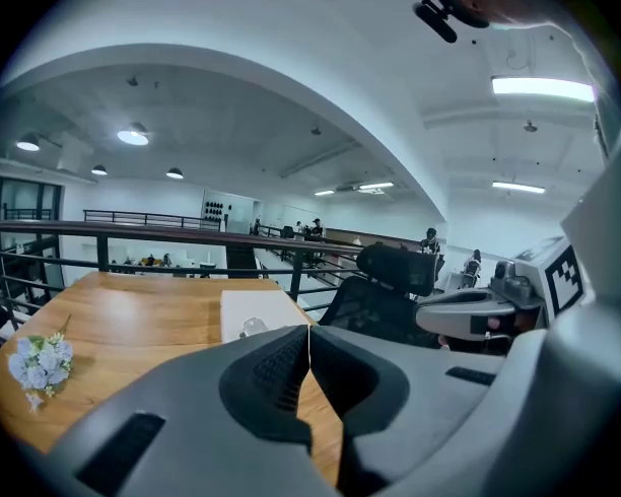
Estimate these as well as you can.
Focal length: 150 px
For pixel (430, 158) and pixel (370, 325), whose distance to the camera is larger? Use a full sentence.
Measured from the camera, the farther of pixel (430, 158) and pixel (370, 325) is pixel (430, 158).

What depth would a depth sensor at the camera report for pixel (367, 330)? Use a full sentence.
Looking through the camera, pixel (367, 330) is about 0.586 metres away.

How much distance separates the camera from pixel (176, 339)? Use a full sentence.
The depth of pixel (176, 339) is 0.289 metres.

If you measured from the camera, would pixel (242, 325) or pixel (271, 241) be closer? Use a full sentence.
Measured from the camera, the closer of pixel (242, 325) and pixel (271, 241) is pixel (242, 325).

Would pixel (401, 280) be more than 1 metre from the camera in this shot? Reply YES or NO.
NO

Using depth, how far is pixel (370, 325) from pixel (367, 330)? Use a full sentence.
The straight-line distance between pixel (370, 325) and pixel (367, 330) is 0.025 metres.

